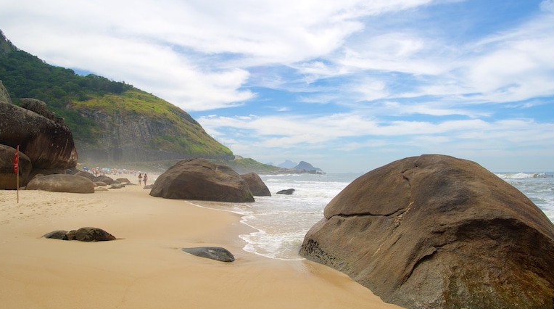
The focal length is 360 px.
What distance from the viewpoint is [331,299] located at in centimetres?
411

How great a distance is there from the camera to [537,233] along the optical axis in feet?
13.3

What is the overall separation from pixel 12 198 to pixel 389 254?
37.8ft

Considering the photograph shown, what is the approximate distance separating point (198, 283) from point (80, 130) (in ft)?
228

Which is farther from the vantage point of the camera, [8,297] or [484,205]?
[484,205]

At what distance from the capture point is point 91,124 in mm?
67511

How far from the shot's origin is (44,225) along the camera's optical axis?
729cm

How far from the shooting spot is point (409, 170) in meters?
5.98

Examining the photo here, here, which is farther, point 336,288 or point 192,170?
point 192,170

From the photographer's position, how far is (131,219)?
31.4ft

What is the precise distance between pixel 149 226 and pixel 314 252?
15.0 ft

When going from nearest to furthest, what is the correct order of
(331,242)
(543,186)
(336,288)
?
1. (336,288)
2. (331,242)
3. (543,186)

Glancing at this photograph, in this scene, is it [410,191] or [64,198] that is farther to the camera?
[64,198]

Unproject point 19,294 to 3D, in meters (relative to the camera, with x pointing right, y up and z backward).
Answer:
(-2.39, -1.30, -3.20)

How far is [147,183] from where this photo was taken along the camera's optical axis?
123 feet

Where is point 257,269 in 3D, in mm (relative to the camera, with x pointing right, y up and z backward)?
(-316, -1757, -5474)

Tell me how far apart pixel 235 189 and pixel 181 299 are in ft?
47.8

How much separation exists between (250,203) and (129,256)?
12949 millimetres

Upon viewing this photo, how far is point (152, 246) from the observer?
21.0 feet

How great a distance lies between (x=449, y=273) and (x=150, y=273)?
11.5 feet

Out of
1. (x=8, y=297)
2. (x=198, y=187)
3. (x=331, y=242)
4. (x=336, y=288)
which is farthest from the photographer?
(x=198, y=187)

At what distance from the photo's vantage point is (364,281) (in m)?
4.85

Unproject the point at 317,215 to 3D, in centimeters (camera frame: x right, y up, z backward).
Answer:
(150, -227, -1354)
